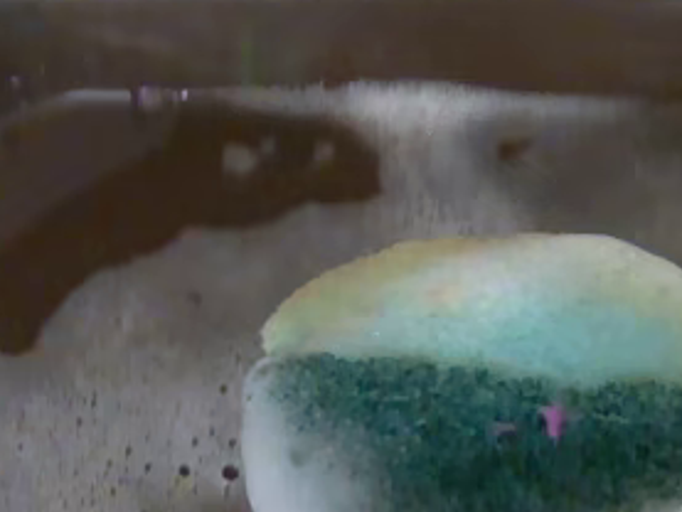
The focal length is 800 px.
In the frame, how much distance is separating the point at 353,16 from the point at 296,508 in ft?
0.278

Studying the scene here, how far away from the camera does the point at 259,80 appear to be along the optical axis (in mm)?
135

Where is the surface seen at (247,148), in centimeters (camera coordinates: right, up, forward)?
(-1.4, 1.7, 13.2)

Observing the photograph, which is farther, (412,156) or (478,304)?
(412,156)

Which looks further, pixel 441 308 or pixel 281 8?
pixel 281 8

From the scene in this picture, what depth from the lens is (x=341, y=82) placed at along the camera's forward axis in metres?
0.133

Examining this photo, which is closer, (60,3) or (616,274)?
(616,274)

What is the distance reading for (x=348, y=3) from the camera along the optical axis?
0.427ft

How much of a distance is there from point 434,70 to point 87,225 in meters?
0.060

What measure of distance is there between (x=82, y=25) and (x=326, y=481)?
0.095 metres

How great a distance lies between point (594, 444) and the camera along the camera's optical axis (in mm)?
65

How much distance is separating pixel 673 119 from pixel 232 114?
71mm

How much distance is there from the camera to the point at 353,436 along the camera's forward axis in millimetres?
69

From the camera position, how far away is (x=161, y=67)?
0.448 ft

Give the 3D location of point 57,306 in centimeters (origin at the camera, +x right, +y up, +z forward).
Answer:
(-4.2, -0.8, 13.0)

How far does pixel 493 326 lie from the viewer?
73 mm

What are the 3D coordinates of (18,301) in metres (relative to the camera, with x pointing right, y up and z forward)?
(-0.048, -0.007, 0.131)

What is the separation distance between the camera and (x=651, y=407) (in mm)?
66

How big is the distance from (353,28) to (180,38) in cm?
2.8

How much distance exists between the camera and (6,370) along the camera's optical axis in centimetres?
12.8

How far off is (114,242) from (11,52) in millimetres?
35
